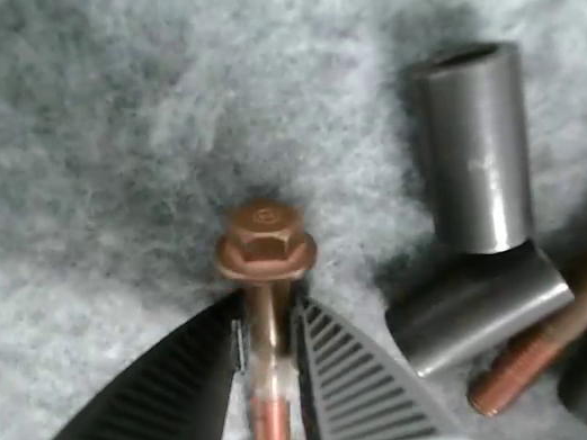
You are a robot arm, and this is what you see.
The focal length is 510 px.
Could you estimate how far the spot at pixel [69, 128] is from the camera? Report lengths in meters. 0.095 m.
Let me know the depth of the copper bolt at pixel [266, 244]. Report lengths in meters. Approximately 0.100 m.
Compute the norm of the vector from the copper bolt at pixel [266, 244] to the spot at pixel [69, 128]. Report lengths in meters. My estimate is 0.044 m.
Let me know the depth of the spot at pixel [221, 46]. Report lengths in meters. 0.088 m, roughly.
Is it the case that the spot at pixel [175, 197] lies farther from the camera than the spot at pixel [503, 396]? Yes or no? no
